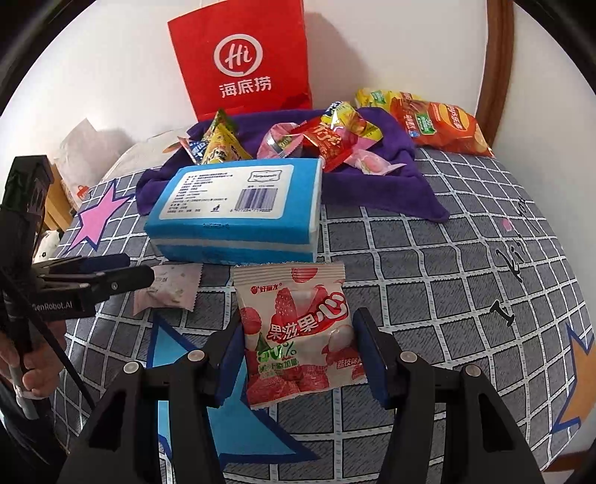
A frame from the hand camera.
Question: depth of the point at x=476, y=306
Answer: 15.7 cm

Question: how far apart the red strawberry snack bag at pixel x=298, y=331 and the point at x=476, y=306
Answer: 16.7 cm

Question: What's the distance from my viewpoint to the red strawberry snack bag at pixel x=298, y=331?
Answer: 10.0 cm

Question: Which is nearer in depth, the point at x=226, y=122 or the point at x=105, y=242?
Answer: the point at x=105, y=242

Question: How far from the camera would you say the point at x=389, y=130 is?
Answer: 29.0 cm

